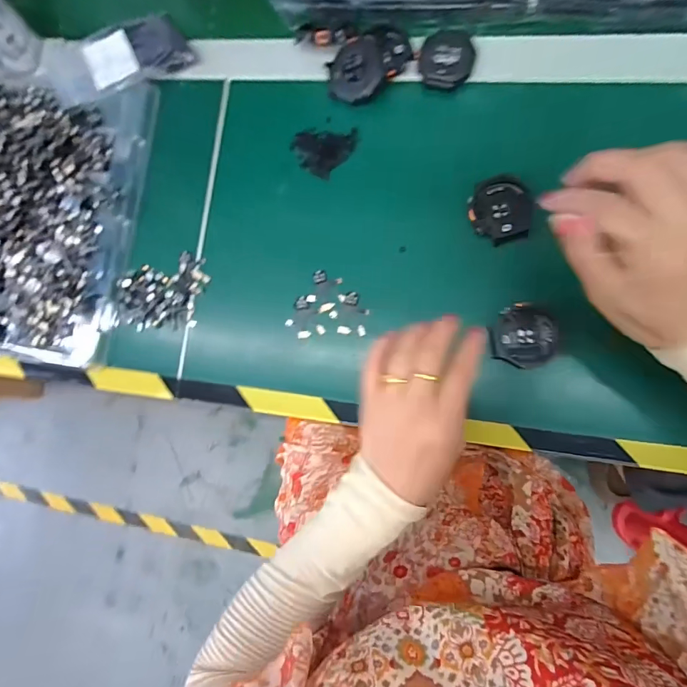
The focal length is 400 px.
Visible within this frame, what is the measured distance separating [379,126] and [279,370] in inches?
9.07

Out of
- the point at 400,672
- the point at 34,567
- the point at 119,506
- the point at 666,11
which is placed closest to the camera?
the point at 400,672

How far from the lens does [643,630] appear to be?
0.223m

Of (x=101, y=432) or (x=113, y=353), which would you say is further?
(x=101, y=432)

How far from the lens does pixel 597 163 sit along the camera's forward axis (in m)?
0.215

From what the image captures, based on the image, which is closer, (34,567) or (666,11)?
(666,11)

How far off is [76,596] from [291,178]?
1.674m

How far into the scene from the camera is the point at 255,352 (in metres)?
0.355

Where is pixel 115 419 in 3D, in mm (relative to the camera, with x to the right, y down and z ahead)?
(-683, 228, 1231)

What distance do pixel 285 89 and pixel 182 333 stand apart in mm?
243

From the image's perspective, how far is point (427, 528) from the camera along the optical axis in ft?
1.301

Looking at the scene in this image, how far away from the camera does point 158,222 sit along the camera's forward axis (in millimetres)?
405

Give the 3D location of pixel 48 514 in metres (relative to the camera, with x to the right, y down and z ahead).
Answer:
(-0.977, 0.567, 1.360)

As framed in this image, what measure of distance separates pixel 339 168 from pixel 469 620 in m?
0.350

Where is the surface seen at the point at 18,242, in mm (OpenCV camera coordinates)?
(-297, -93, 383)

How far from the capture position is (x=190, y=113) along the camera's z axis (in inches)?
16.18

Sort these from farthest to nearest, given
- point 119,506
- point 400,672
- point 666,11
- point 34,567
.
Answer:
point 34,567
point 119,506
point 666,11
point 400,672

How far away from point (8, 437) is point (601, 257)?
168.0cm

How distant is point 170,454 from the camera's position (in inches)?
45.46

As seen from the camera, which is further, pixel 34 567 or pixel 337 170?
pixel 34 567

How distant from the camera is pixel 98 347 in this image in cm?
36.4

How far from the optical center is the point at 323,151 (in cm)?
35.8

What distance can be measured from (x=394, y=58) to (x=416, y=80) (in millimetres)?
30
